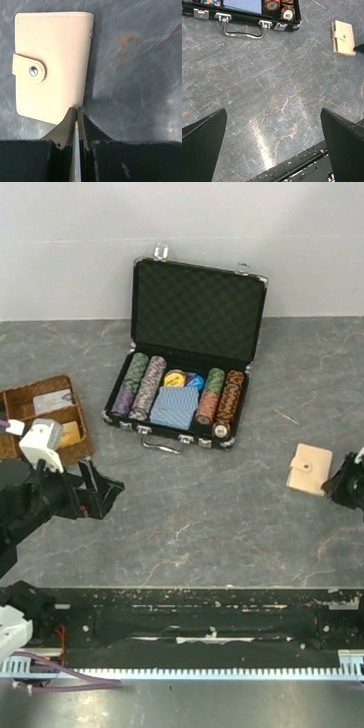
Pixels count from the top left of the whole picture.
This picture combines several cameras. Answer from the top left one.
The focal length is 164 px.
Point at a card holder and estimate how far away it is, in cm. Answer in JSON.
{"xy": [59, 49], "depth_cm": 14.5}
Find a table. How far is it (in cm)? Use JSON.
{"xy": [165, 57], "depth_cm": 12.8}
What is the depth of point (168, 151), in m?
0.032
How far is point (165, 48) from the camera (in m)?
0.128
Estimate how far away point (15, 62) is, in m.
0.164
